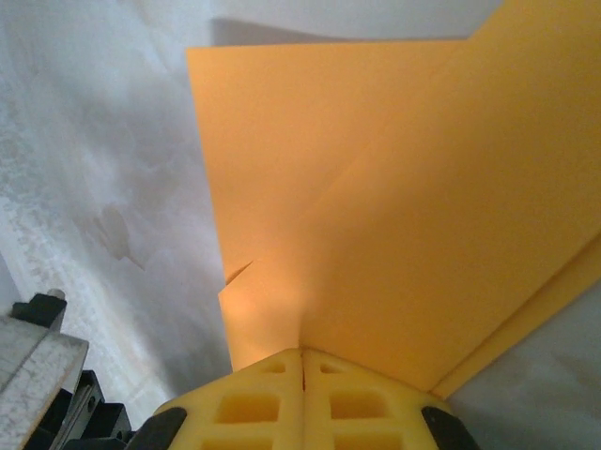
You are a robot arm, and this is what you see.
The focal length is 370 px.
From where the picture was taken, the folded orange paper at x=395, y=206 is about 6.3 cm away.
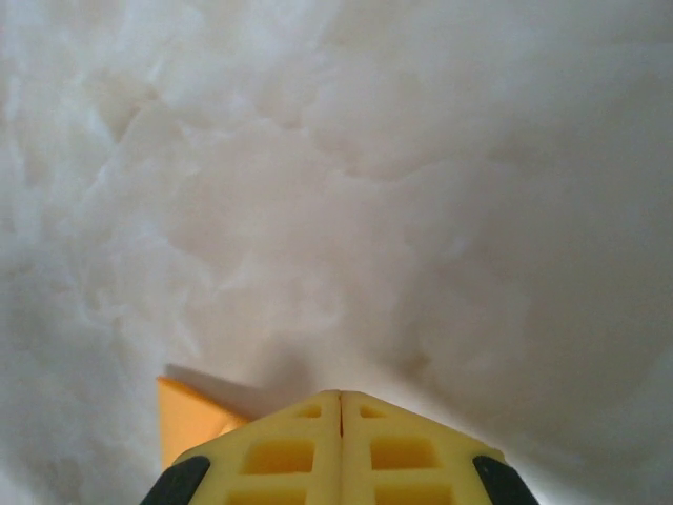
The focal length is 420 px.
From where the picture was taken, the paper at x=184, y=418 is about 14.8 cm away.
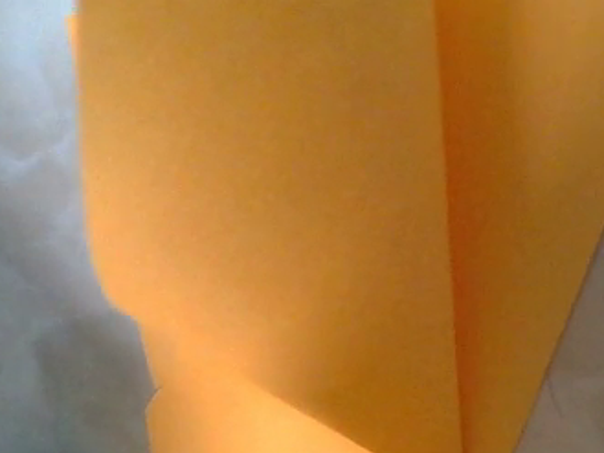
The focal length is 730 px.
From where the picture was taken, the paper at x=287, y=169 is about 7.8 cm away.
